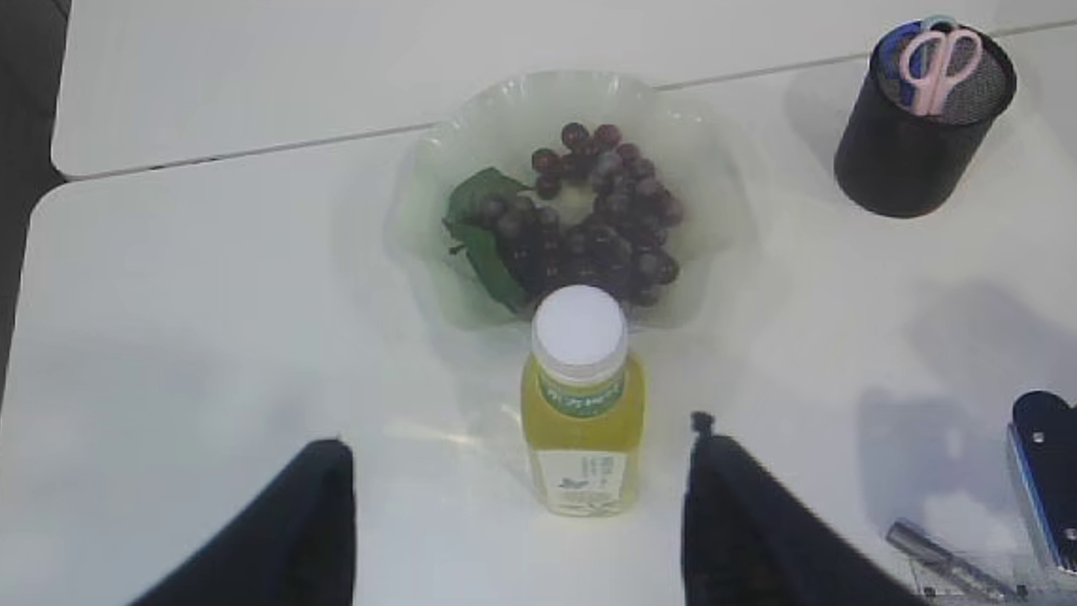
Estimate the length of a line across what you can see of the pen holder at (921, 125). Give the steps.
True size ≈ 7.6 cm
Edge pixels: (860, 88), (976, 147)
Apparent size = √((976 − 860)² + (147 − 88)²) = 130 px
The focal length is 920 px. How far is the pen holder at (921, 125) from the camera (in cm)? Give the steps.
Depth = focal length × true size / apparent size = 920 × 7.6 / 130 = 53.8 cm
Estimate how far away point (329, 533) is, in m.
0.103
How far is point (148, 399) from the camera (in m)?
0.616
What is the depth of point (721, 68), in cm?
71.2
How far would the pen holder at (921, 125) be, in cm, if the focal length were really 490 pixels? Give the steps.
Depth = focal length × true size / apparent size = 490 × 7.6 / 130 = 28.6 cm
